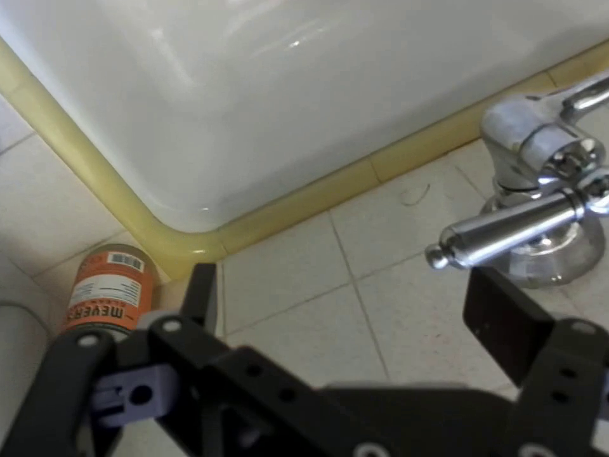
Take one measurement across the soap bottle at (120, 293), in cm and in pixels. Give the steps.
Actual span ≈ 6.6 cm
Edge pixels: (74, 281), (153, 302)
Apparent span = √((153 − 74)² + (302 − 281)²) = 82 px
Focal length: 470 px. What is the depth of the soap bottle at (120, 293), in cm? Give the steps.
Depth = focal length × actual span / apparent span = 470 × 6.6 / 82 = 37.8 cm
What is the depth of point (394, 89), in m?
0.403
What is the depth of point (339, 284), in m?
0.347
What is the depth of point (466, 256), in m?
0.186
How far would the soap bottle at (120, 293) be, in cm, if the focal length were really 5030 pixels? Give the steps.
Depth = focal length × actual span / apparent span = 5030 × 6.6 / 82 = 404.9 cm
